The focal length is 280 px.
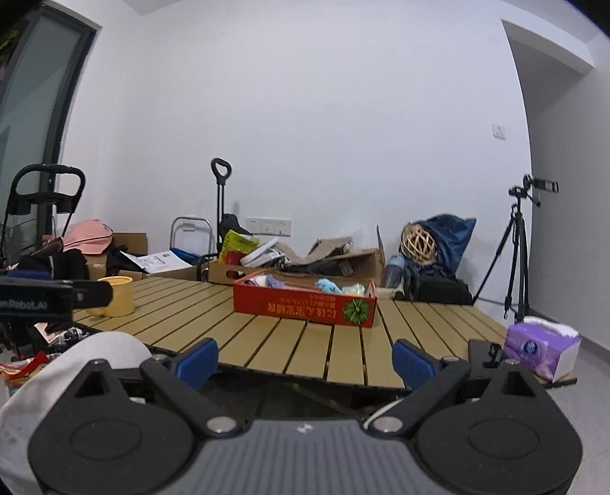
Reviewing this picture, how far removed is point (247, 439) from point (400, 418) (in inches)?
1.37

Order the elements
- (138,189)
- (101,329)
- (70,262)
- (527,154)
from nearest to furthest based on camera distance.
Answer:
(101,329) → (70,262) → (527,154) → (138,189)

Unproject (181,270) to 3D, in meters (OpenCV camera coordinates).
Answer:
(-0.543, -0.021, 1.156)

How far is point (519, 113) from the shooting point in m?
1.14

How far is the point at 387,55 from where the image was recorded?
4.062 ft

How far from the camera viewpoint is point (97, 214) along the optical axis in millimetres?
1694

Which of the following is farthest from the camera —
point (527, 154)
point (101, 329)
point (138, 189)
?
point (138, 189)

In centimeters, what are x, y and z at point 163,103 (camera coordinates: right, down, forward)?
(-97.2, -116.9, 149.0)

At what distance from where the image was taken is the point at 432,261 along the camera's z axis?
3.947 ft

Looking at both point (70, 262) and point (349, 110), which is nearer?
point (70, 262)

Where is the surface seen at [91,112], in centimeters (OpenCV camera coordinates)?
(-161.1, -122.5, 139.7)

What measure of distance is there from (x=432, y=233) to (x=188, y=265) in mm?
1160

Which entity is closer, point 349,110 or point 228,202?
point 349,110

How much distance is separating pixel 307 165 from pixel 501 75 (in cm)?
142.6

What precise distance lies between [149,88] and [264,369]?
2.13 metres

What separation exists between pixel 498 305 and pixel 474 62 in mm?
1488

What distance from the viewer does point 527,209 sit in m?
1.22

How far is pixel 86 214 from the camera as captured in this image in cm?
162.7

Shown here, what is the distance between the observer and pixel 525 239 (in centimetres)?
98.0

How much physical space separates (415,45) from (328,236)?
1.34m

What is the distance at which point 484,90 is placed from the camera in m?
1.17

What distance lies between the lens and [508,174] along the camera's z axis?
4.014 feet

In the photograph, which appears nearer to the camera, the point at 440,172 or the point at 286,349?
the point at 286,349
